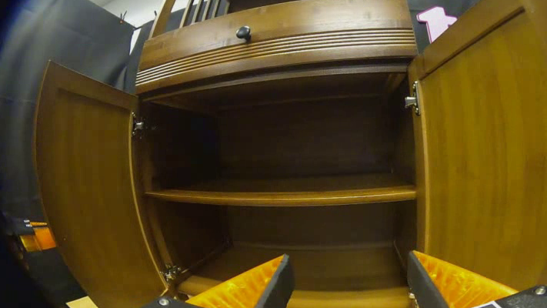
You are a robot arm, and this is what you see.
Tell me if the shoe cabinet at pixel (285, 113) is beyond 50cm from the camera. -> Yes
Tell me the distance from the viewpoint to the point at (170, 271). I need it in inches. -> About 22.2in
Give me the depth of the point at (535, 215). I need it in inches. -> About 3.6in
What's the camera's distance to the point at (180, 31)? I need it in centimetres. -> About 46.8cm
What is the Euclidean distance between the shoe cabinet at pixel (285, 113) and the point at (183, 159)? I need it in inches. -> About 14.5in
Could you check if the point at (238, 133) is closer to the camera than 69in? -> Yes
